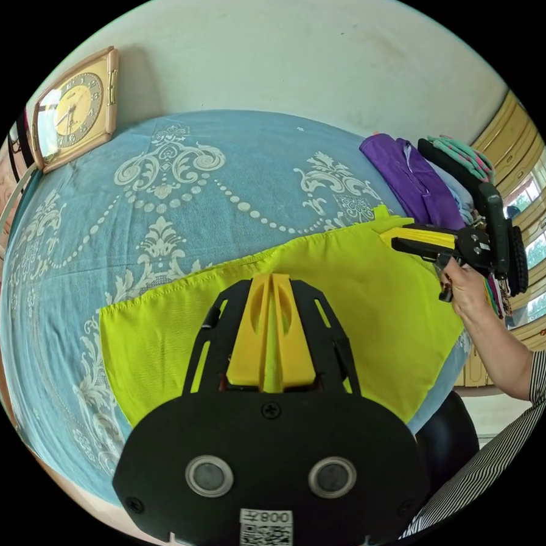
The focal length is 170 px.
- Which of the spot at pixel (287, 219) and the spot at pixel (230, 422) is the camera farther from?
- the spot at pixel (287, 219)
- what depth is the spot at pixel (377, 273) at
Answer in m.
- ~0.292 metres
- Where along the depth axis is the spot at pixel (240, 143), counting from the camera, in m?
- ~0.355 metres
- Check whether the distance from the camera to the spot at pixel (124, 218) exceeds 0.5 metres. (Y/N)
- N
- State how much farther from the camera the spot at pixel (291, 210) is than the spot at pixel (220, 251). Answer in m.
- ~0.062 metres
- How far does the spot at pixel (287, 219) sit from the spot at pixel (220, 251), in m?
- ~0.131 metres
